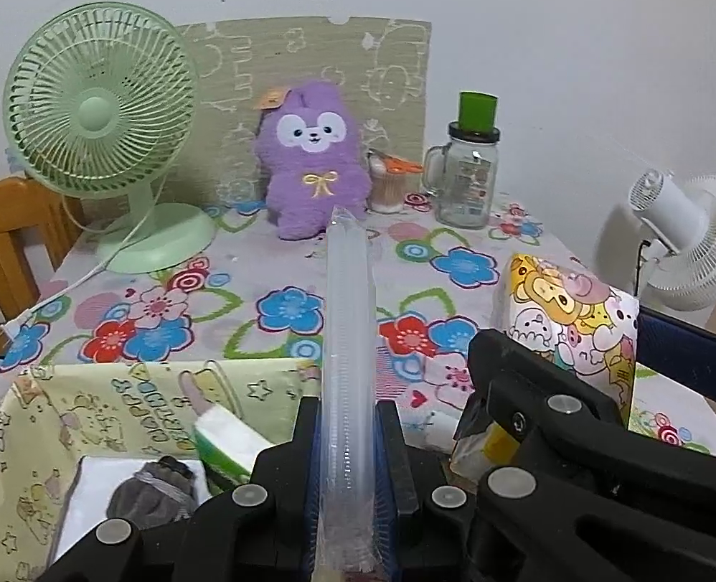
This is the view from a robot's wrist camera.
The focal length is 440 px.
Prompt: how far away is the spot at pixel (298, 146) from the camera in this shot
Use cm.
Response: 54 centimeters.

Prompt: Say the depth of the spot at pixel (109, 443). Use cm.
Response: 26 centimeters.

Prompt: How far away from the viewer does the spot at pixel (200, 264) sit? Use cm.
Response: 52 centimeters.

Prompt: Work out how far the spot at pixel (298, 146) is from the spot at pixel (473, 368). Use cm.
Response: 48 centimeters.

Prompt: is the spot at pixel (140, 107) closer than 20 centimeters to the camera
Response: No.

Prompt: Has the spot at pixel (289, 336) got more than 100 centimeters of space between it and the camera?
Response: No.

